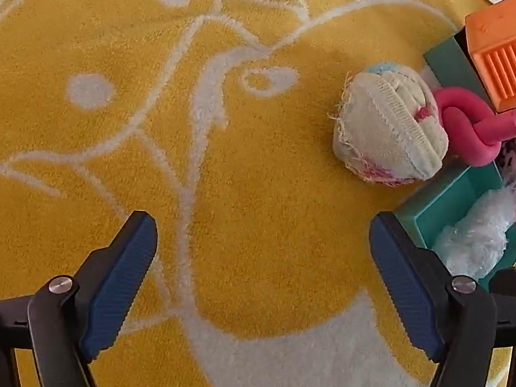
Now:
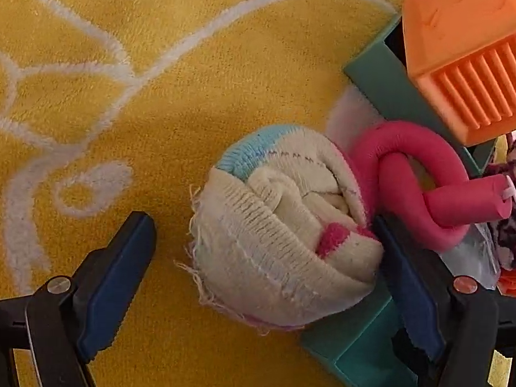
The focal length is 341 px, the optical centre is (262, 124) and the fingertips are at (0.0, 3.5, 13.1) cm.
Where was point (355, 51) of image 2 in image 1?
[431, 45]
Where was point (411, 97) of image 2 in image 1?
[465, 75]
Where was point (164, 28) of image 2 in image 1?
out of view
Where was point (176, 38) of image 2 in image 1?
[332, 6]
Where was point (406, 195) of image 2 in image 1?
[460, 126]
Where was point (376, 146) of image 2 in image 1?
[443, 99]
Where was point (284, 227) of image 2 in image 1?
[399, 98]
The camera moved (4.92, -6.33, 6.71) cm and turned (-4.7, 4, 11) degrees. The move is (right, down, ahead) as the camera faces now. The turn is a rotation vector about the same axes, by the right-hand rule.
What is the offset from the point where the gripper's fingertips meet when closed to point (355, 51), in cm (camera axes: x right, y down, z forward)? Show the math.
Match in image 1: (431, 45)
Lens distortion: too large to triangulate
Depth ≈ 16.7 cm
Right of the camera ≈ 4.8 cm
Down from the camera ≈ -3.8 cm
Offset = (right, down, depth) - fingertips = (4.8, -3.8, 16.7) - (0.0, 3.5, 13.1) = (4.8, -7.3, 3.6) cm
Would the fingertips close on that exact spot? no
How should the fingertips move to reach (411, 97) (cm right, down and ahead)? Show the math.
Match in image 1: (465, 75)
Lens distortion: too large to triangulate
Depth ≈ 14.1 cm
Right of the camera ≈ 6.6 cm
Down from the camera ≈ -1.2 cm
Offset = (right, down, depth) - fingertips = (6.6, -1.2, 14.1) - (0.0, 3.5, 13.1) = (6.6, -4.7, 1.0) cm
Would the fingertips close on that exact spot? no
